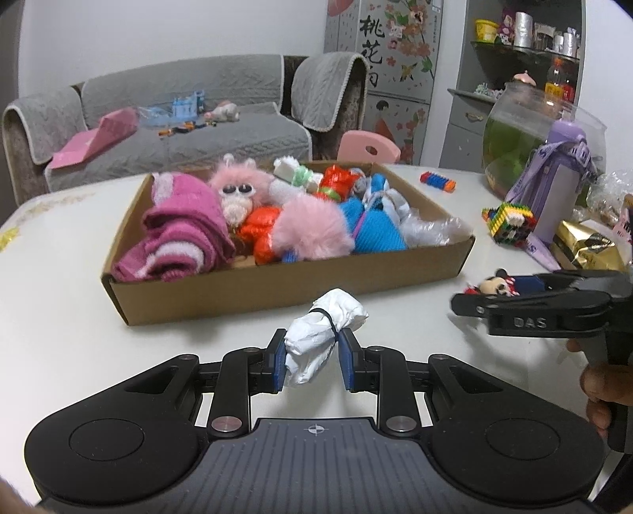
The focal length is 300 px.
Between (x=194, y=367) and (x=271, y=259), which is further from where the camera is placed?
(x=271, y=259)

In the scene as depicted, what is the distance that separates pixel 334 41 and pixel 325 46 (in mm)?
146

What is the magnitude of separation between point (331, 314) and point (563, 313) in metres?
0.132

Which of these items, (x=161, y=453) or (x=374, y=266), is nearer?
(x=161, y=453)

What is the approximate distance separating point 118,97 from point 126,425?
67.23 inches

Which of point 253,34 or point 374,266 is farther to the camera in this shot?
point 253,34

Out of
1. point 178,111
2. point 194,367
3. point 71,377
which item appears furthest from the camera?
point 178,111

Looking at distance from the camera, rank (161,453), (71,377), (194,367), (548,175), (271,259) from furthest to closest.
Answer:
(548,175) → (271,259) → (71,377) → (194,367) → (161,453)

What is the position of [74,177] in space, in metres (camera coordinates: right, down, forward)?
(-0.926, -0.350, 0.824)

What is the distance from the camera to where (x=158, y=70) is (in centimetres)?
112.9

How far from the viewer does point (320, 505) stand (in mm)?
39

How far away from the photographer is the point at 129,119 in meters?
0.958

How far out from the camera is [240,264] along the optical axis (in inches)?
10.41

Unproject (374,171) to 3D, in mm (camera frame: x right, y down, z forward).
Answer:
(87, -141, 410)

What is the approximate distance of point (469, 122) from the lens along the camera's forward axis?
1.110m

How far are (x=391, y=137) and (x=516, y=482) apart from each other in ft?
5.104

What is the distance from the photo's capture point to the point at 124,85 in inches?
42.99

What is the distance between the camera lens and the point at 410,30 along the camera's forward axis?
1.035 meters

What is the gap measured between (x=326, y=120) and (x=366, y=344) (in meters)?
1.034

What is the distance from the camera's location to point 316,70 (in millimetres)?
1016

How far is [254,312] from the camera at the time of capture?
224mm

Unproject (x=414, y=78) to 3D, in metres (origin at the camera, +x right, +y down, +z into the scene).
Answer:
(0.496, -0.950, 1.200)

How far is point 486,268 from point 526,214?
0.373 ft
